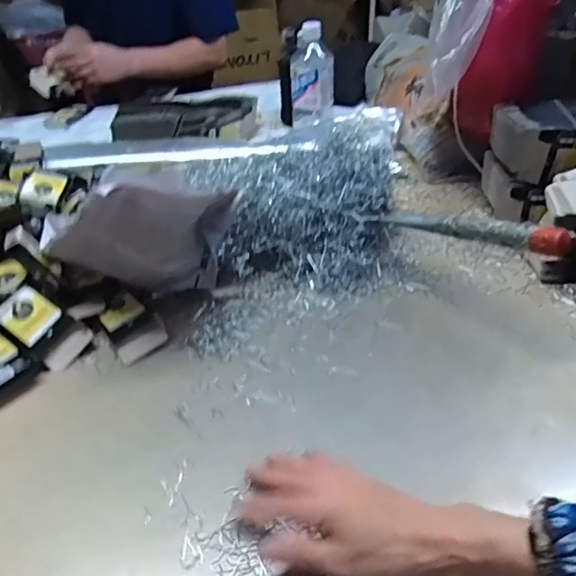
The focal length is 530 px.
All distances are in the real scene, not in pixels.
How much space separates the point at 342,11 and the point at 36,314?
7.972 ft

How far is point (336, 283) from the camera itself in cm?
62.6

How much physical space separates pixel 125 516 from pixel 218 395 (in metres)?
0.136

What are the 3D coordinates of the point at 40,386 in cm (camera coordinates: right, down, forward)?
(-25.3, 10.0, 53.9)

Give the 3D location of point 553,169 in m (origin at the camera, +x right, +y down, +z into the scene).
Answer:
(0.318, -0.142, 0.633)

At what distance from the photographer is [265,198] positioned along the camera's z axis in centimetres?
63.0

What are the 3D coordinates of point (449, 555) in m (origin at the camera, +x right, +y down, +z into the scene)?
(0.100, 0.166, 0.327)

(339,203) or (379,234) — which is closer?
(339,203)

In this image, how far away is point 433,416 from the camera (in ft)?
1.623

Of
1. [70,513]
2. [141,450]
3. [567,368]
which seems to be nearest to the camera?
[70,513]

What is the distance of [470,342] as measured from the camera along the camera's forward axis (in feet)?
1.828

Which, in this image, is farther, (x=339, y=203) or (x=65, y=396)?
(x=339, y=203)

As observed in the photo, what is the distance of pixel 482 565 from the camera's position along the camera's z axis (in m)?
0.318

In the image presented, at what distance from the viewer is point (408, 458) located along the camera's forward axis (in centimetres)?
46.7

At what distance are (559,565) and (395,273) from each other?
1.297 ft

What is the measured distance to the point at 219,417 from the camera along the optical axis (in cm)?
49.3

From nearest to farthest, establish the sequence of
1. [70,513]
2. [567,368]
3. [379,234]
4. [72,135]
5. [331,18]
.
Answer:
[70,513] → [567,368] → [379,234] → [72,135] → [331,18]

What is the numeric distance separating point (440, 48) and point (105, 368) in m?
0.567

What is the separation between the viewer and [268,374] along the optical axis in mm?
533

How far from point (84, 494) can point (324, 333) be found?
0.917 feet

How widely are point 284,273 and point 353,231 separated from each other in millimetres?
100

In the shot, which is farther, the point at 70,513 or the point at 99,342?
the point at 99,342

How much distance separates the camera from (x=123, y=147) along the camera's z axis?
848 millimetres
